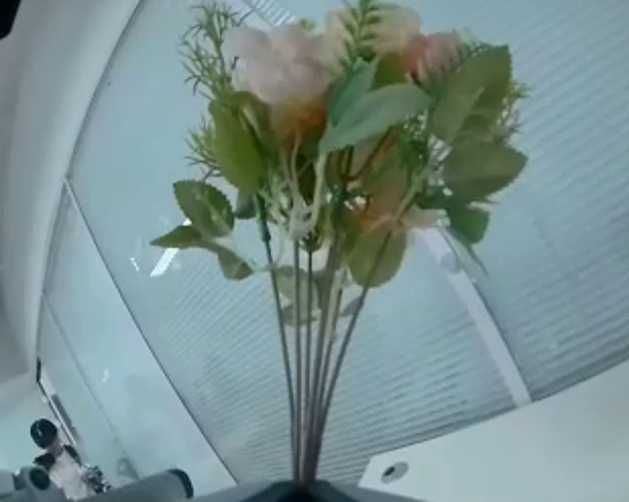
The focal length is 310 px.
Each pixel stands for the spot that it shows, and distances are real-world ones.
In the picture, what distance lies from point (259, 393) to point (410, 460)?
0.494 metres

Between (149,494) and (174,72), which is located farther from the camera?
(174,72)

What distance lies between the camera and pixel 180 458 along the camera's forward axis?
1.142 m

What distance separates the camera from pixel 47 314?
1.767 metres

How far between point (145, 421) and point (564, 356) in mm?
1672

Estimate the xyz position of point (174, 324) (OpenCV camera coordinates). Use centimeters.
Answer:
(-50.2, 24.6, 100.6)

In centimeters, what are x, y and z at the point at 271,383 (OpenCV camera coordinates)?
(-12.4, 38.1, 82.7)

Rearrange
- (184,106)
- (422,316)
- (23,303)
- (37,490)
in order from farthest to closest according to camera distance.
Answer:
(23,303) → (184,106) → (422,316) → (37,490)

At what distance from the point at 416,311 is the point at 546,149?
399mm

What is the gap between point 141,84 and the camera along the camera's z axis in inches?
38.21

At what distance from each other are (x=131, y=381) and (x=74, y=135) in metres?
1.189

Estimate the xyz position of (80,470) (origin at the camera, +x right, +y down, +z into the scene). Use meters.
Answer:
(-1.504, 1.311, 1.297)

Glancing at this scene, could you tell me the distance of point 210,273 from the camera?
0.889 m

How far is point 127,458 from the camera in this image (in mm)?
1494

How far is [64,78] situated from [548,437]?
2116mm

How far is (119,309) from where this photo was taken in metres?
1.179

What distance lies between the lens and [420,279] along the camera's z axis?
0.622 metres

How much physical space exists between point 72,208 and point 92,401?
128.0 centimetres

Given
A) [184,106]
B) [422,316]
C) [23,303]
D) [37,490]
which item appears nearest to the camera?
[37,490]

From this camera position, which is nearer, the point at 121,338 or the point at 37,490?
the point at 37,490

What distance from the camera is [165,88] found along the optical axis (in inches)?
36.07

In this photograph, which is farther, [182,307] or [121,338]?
[121,338]

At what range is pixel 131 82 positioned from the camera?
99.8cm
